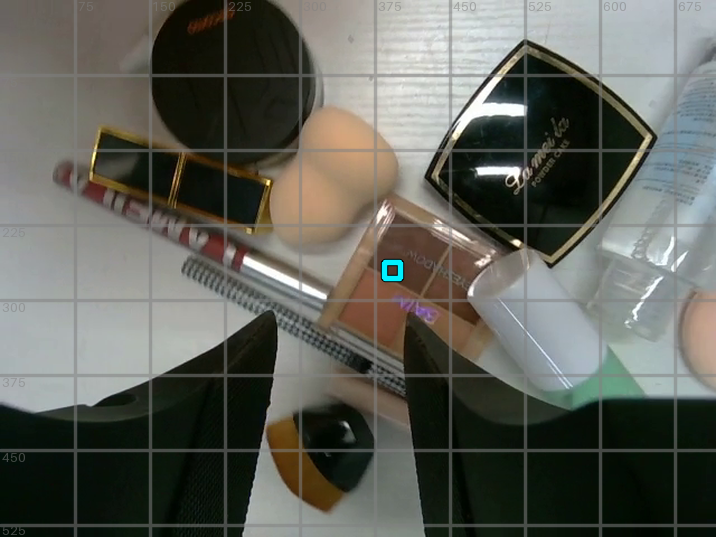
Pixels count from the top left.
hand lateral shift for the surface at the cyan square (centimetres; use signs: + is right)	2.0
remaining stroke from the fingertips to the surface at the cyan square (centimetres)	3.6
